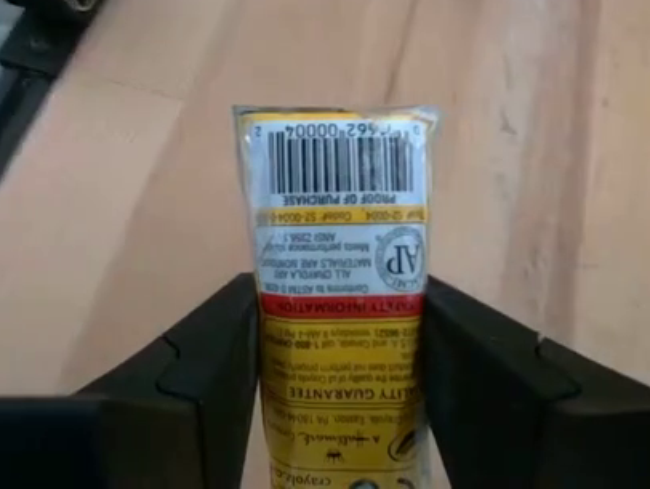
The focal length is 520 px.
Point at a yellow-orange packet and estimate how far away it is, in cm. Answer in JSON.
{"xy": [337, 175], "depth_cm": 8.5}
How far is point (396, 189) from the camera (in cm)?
8.5
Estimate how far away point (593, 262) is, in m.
0.163
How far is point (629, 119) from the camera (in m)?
0.183
